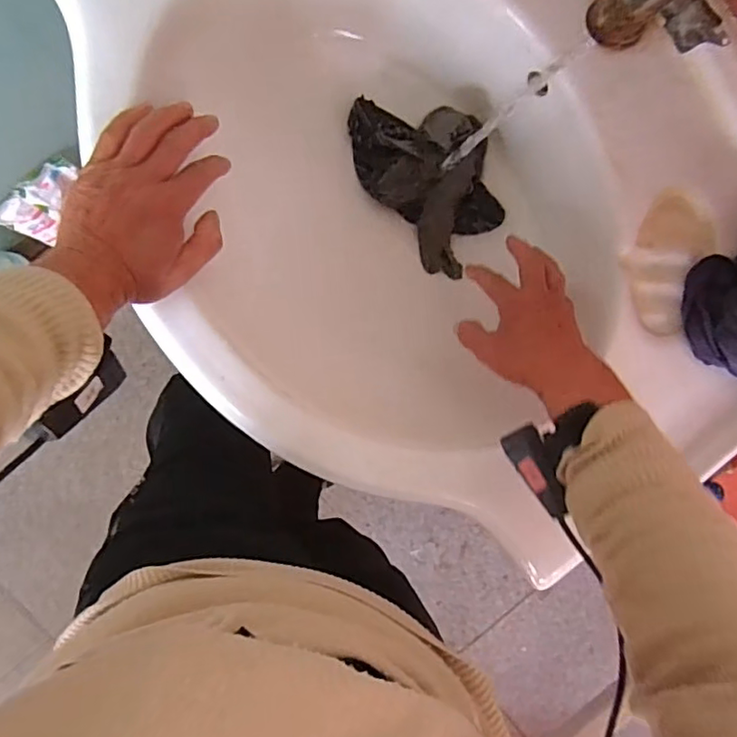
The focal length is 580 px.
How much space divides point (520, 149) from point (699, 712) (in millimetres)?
477

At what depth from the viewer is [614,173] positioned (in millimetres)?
493

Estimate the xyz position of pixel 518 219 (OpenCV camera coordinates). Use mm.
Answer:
(158, -158, 615)

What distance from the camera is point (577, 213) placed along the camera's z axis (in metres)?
0.538

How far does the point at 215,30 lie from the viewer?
1.496 ft

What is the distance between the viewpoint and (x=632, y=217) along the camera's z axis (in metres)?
0.500

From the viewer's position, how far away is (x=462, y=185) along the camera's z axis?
566 millimetres

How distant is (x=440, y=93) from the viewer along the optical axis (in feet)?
1.913

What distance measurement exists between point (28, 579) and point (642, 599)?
1212 mm

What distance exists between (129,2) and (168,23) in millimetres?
29

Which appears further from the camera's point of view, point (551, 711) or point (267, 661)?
point (551, 711)

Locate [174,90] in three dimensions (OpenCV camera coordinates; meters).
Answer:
(-0.153, -0.220, 0.455)

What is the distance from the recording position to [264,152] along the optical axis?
1.702ft

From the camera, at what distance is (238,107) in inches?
19.43

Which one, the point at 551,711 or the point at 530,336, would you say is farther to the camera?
the point at 551,711

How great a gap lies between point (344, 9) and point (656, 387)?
0.421 meters

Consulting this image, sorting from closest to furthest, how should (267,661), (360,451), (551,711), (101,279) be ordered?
(267,661) < (101,279) < (360,451) < (551,711)

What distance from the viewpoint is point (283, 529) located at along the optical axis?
0.742m

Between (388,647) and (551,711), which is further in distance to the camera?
(551,711)

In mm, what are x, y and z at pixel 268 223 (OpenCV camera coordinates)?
(-92, -135, 535)

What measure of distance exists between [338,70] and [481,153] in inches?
6.32

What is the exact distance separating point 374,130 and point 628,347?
30.0 cm

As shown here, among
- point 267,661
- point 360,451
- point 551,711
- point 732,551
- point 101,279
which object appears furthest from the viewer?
point 551,711
